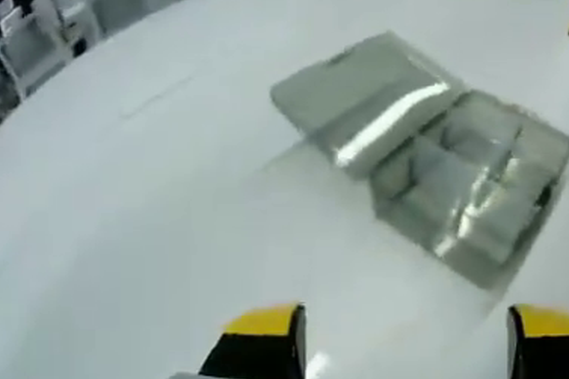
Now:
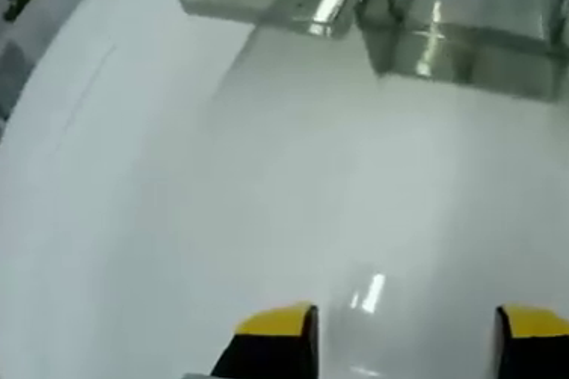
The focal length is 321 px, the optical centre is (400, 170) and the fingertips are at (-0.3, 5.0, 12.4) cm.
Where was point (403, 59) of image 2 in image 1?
[395, 220]
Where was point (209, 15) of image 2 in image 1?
[280, 110]
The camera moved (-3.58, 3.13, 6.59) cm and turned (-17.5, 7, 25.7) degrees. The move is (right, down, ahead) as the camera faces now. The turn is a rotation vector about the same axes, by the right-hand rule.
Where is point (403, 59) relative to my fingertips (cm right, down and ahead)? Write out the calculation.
Same point in image 1: (395, 220)
Lens distortion: small
Without the rotation = (395, 220) rotated by (17.5, -7, -25.7) degrees = (357, 130)
Disparity in y = 130 - 59 = 71 px
Pixels from centre = 130 - 170 = -40 px
Depth = (focal length * move down - pixels from centre * move ahead) / disparity = (321 * 3.13 - (-40) * 6.59) / 71 = (1004.73 - (-263.6)) / 71 = 1268.33 / 71 = 17.9 cm
Right of the camera: about 0.2 cm
Down from the camera: about -6.5 cm
Offset = (right, down, depth) - fingertips = (0.2, -6.5, 17.9) - (-0.3, 5.0, 12.4) = (0.5, -11.5, 5.5) cm
If I closed now, would that point be between the fingertips? no
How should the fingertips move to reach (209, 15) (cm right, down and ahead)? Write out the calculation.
Same point in image 1: (280, 110)
Lens distortion: too large to triangulate
Depth by eye: about 15.1 cm
Right of the camera: about -11.5 cm
Down from the camera: about -9.3 cm
Offset = (right, down, depth) - fingertips = (-11.5, -9.3, 15.1) - (-0.3, 5.0, 12.4) = (-11.2, -14.3, 2.7) cm
If I closed now, would that point be between the fingertips? no
